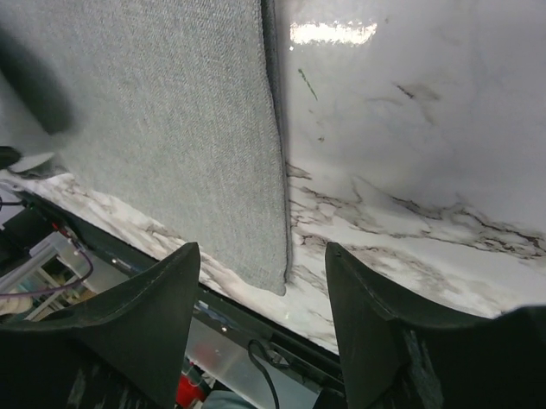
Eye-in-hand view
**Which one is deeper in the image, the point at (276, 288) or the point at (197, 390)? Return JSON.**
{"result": "point at (197, 390)"}

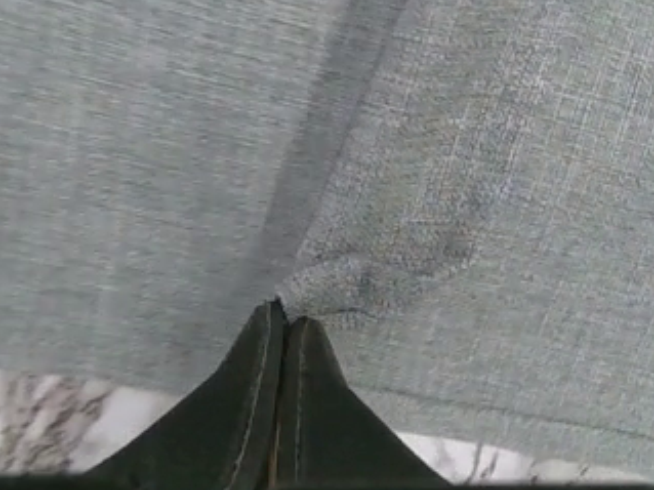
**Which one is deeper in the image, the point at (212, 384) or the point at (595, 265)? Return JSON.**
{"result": "point at (595, 265)"}

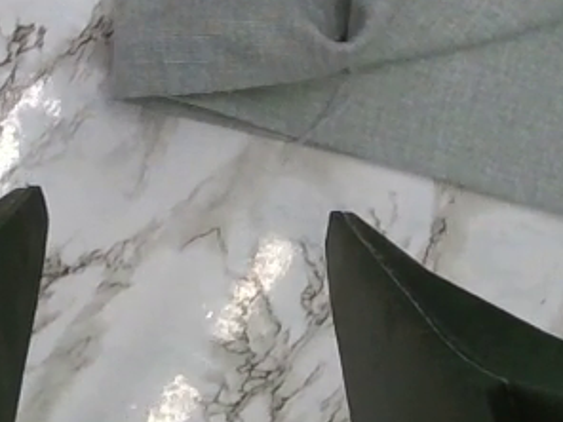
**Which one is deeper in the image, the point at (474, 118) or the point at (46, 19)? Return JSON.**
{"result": "point at (474, 118)"}

